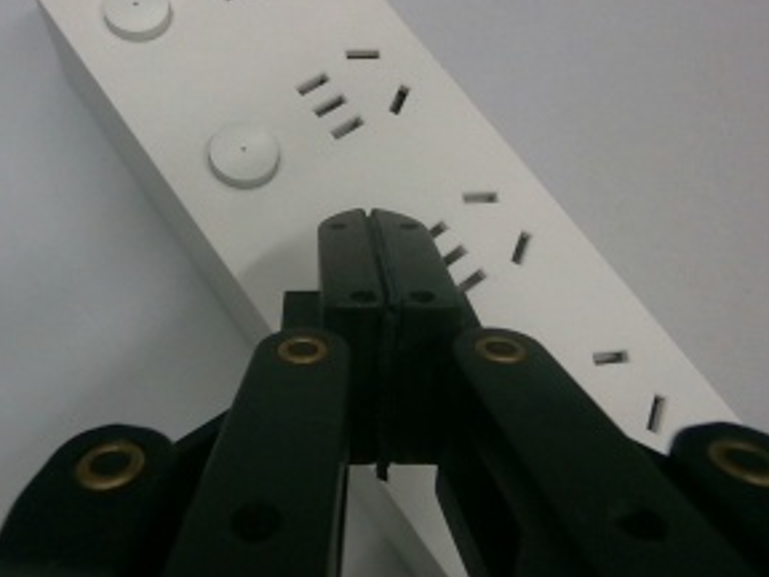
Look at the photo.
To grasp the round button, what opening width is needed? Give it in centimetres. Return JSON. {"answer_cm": 1.4}
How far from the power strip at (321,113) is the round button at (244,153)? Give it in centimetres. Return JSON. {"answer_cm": 2.1}
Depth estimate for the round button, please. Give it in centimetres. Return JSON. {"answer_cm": 12.1}
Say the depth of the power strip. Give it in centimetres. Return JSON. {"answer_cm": 12.9}
